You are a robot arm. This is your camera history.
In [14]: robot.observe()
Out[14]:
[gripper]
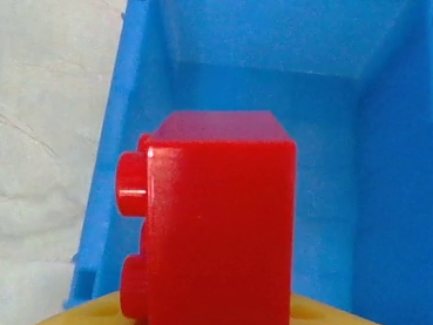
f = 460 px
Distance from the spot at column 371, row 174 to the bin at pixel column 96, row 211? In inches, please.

6.5

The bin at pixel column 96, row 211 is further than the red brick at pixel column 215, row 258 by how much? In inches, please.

5.2

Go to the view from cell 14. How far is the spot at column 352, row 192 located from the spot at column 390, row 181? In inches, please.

2.1

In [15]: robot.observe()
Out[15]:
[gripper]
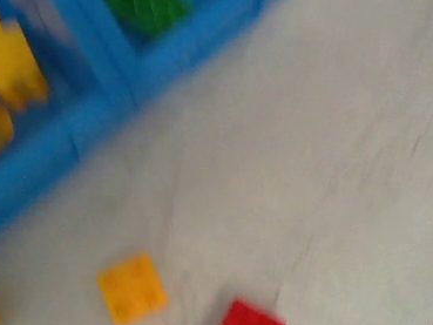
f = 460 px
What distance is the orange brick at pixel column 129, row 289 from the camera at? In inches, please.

10.1

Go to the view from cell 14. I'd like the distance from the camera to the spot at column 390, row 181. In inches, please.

9.6

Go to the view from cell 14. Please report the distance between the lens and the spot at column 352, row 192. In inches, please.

11.7

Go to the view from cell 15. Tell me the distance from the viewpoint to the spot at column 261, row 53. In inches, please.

13.2

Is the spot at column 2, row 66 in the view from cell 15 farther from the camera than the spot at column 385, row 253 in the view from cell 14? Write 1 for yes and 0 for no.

1

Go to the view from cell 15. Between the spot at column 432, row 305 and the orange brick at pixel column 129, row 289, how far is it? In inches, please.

7.0

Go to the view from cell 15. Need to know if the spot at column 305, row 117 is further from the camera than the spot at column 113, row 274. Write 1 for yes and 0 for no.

1

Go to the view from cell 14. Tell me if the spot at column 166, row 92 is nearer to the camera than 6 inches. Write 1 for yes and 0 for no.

0

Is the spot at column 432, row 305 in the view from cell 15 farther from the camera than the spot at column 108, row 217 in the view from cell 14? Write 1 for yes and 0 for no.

1

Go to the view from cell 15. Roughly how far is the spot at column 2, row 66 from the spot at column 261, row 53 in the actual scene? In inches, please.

6.9

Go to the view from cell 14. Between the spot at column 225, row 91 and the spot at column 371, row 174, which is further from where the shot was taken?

spot at column 225, row 91

